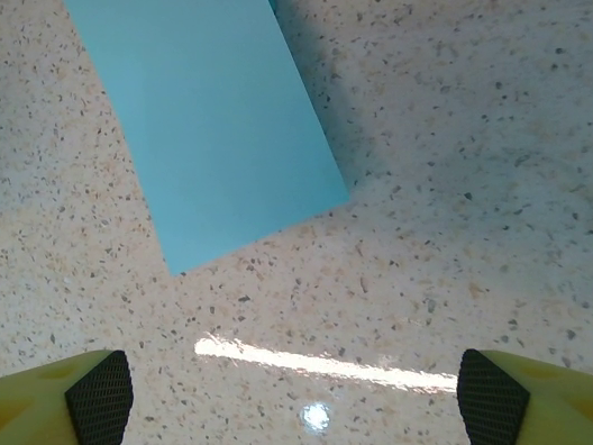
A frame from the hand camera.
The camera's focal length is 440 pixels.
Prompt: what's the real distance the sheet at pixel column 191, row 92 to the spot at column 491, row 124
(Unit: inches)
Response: approx. 4.7 in

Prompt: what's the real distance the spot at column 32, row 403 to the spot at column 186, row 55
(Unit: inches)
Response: approx. 6.0 in

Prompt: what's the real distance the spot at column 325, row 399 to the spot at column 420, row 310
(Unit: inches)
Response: approx. 2.2 in

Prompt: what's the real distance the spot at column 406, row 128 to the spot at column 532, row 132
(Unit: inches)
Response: approx. 1.7 in

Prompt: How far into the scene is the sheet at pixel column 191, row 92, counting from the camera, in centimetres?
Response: approx. 18.4 cm

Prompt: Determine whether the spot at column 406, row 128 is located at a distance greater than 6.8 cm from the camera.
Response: yes

